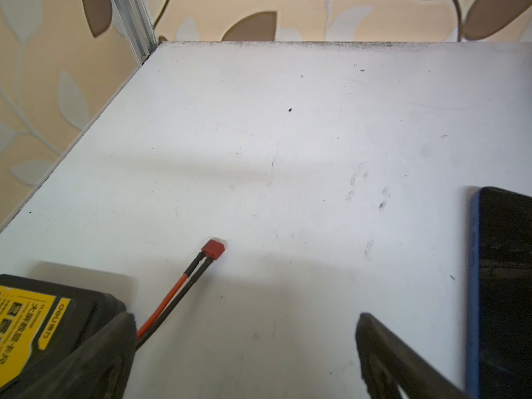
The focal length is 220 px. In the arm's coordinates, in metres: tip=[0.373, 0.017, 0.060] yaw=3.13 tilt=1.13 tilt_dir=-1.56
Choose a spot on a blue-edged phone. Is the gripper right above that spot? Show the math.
Blue-edged phone: pixel (507, 356)
Spot straight below the gripper: (250, 343)
Offset right in the image ≈ 0.134 m
Offset up in the image ≈ -0.009 m
Image right, in the arm's axes = (cos(yaw), sin(yaw)) = (cos(3.13), sin(3.13)) = (-1.000, 0.012)
Image up, in the arm's axes = (-sin(yaw), cos(yaw)) = (-0.012, -1.000)
Move = offset right × image right + offset up × image up = 0.134 × (-1.000, 0.012) + (-0.009) × (-0.012, -1.000) = (-0.134, 0.011) m
Target = tip + move = (0.373, 0.017) + (-0.134, 0.011) = (0.239, 0.028) m
Length of the move = √((-0.134)² + 0.011²) = 0.134 m
Lined up (within 0.02 m)? 0.134 ≥ 0.02, so no
